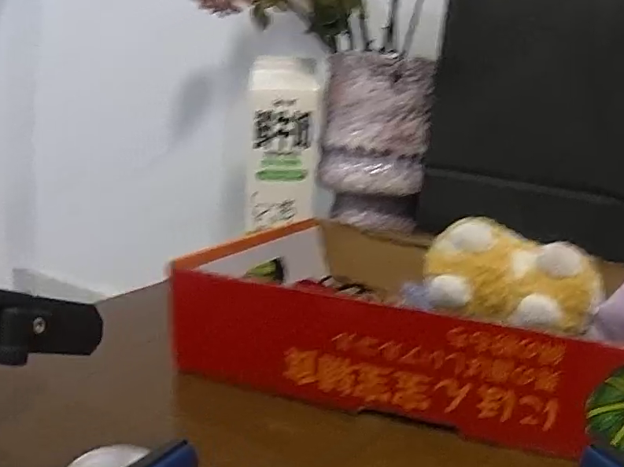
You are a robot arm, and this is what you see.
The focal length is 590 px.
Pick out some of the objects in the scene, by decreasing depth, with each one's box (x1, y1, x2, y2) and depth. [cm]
1. flower vase: [318, 52, 434, 233], 56.4 cm
2. white milk carton: [246, 56, 321, 232], 56.0 cm
3. white round object: [425, 274, 472, 309], 31.8 cm
4. white round object: [447, 220, 495, 253], 31.6 cm
5. yellow plush toy: [424, 218, 604, 334], 31.1 cm
6. white round object: [537, 242, 584, 278], 29.6 cm
7. white round object: [508, 293, 563, 329], 29.6 cm

